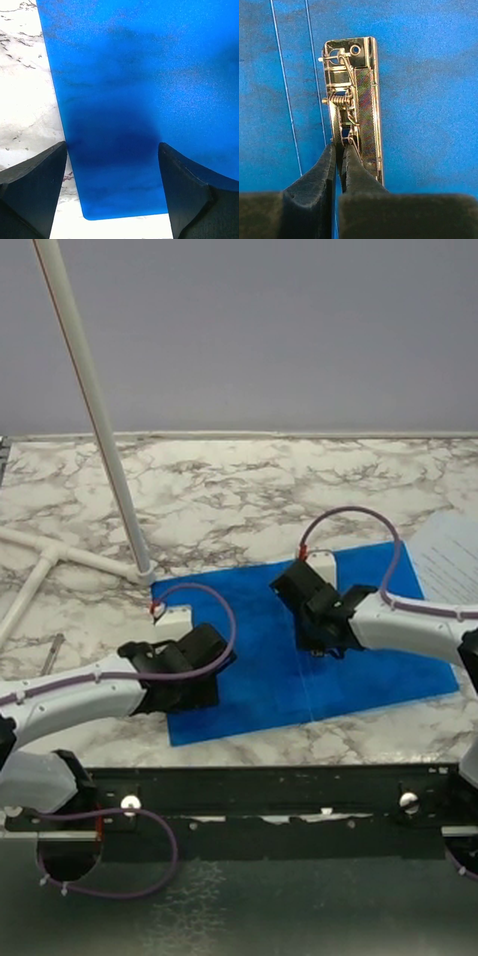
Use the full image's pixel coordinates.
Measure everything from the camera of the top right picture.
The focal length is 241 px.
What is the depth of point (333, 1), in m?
0.13
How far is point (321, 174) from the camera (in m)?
0.10
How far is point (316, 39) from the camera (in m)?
0.14
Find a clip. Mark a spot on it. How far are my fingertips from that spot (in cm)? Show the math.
Where the fingertips would meet: at (343, 151), depth ≈ 14.9 cm
Clip: at (354, 93), depth ≈ 13.2 cm
Forward = object depth - fingertip depth = 13.2 - 14.9 = -1.7 cm
Right of the fingertips ≈ 0.7 cm
Down from the fingertips ≈ -3.4 cm
Straight-line distance = sqrt(forward^2 + right^2 + down^2) = sqrt((-1.7)^2 + 0.7^2 + (-3.4)^2) = 3.9 cm
